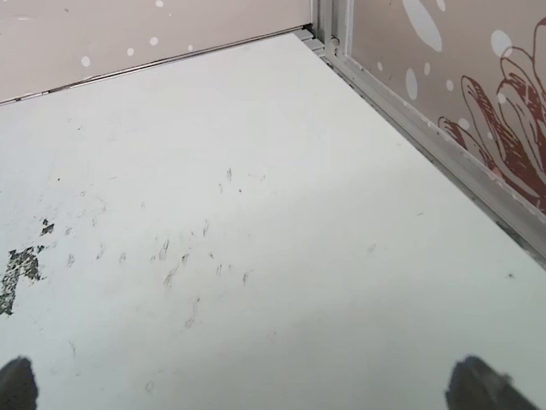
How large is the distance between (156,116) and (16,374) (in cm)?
30.1

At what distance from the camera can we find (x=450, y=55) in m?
0.358

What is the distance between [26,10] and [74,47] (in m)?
0.056

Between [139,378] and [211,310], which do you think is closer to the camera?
[139,378]

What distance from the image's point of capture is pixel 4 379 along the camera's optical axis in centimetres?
8.6

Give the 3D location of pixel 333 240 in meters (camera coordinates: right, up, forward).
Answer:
(0.036, -0.018, 0.267)

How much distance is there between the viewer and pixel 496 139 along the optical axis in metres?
0.348

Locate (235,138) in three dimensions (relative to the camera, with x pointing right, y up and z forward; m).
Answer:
(-0.032, 0.052, 0.339)

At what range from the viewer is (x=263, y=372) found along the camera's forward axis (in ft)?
0.707

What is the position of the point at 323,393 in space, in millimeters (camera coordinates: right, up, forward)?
(22, -78, 208)

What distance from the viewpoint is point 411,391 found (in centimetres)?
20.8

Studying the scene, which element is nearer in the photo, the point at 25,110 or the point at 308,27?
the point at 25,110

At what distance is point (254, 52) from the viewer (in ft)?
1.440

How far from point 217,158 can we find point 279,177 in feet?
0.174

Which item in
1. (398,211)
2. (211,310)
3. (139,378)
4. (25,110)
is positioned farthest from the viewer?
(25,110)

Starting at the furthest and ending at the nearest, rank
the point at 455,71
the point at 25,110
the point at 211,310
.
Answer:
the point at 25,110, the point at 455,71, the point at 211,310

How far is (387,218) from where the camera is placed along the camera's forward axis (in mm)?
276

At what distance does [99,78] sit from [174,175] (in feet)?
0.746

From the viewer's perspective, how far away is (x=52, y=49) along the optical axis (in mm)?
423

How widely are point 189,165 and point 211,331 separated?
5.16 inches

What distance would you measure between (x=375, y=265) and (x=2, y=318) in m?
0.213

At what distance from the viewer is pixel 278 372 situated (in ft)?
0.706

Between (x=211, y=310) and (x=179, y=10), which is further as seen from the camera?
(x=179, y=10)
